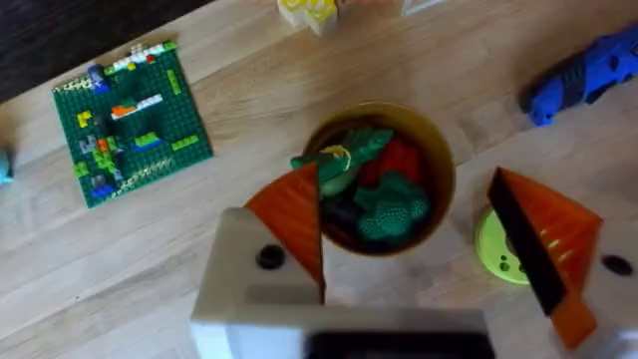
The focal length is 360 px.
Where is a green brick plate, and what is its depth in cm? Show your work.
Pixel: (131, 119)
Edge pixels: (67, 143), (192, 97)
Span in pixels = √((192 - 67)² + (143 - 97)²) = 133 px
True span ≈ 16.8 cm
Depth = focal length × true span / span in pixels = 360 × 16.8 / 133 = 45.5 cm
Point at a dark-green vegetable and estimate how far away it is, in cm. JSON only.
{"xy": [355, 150], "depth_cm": 36.6}
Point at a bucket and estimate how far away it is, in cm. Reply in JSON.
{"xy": [440, 164], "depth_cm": 35.7}
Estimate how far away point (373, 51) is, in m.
0.467
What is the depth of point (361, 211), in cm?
34.6
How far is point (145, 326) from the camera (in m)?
0.406
